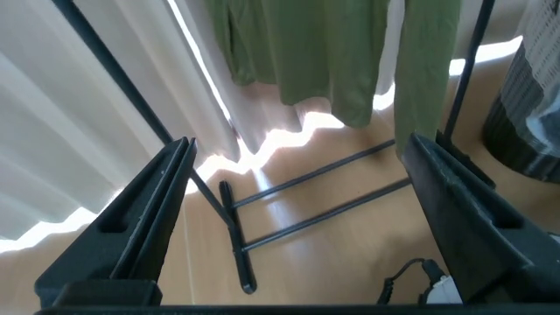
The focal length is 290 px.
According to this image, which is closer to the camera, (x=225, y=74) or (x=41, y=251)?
(x=225, y=74)

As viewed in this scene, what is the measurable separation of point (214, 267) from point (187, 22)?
2.197 feet

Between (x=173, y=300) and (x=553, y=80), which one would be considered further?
(x=173, y=300)

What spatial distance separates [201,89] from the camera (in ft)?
2.567

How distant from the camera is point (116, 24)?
0.634 m

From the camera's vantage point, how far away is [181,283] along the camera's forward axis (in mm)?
839

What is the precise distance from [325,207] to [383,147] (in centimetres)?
29.3

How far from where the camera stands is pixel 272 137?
3.373 ft

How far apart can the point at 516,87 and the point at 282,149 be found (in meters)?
0.709

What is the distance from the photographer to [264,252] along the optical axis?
32.94 inches

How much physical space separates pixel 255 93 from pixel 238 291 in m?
0.577

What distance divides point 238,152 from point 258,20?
55.8 centimetres

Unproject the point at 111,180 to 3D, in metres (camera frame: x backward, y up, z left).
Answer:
(-0.958, -0.080, 0.561)

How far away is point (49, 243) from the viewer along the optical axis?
105.0 cm

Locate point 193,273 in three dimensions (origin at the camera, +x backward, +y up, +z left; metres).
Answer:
(-0.850, -0.351, 0.249)

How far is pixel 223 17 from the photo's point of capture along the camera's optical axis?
49.7 cm

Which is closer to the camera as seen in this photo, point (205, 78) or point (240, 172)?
point (205, 78)

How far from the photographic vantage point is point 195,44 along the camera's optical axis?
694 mm

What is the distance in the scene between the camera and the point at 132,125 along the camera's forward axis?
0.819m

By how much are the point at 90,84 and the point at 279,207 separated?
0.626 m

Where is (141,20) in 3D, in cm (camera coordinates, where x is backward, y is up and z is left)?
(-63.2, 30.7, 30.3)
